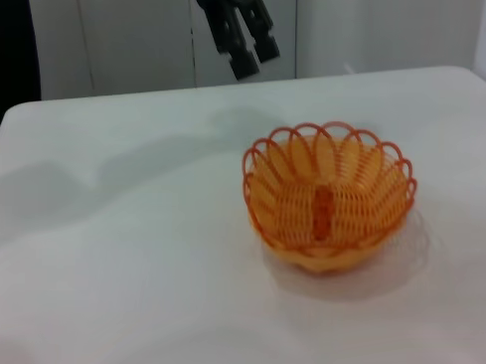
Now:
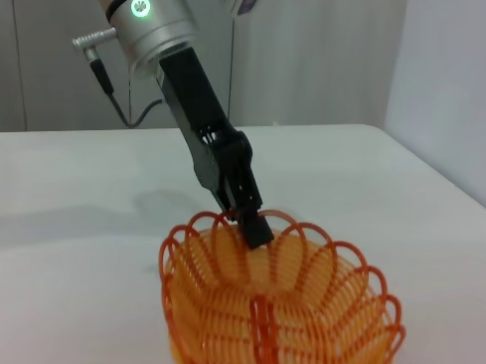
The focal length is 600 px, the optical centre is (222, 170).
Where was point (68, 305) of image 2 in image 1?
[137, 287]
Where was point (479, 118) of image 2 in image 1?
out of view
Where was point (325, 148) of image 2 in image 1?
[407, 97]
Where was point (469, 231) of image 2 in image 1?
out of view
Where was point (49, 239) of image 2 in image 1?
[115, 213]
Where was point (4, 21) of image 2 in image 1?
out of view
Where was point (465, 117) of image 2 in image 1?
out of view
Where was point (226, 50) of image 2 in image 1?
out of view
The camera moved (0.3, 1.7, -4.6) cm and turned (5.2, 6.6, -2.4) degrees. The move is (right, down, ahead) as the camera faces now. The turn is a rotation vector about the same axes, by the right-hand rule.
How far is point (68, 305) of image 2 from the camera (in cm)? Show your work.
Same point in image 1: (137, 287)
Lens distortion: small
Without the rotation = (137, 287) rotated by (-5.2, -6.6, 2.4) degrees = (56, 343)
Shift in y = 343 - 305 = 38 px
Pixels from centre = 343 - 170 = 173 px
Depth = (focal length * move down - pixels from centre * move ahead) / shift = (600 * 1.7 - 173 * (-4.6)) / 38 = (1020 - (-795.8)) / 38 = 1815.8 / 38 = 47.8 cm
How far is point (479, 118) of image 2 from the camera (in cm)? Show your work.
Same point in image 1: out of view, so can't triangulate
Estimated depth ~ 71.8 cm
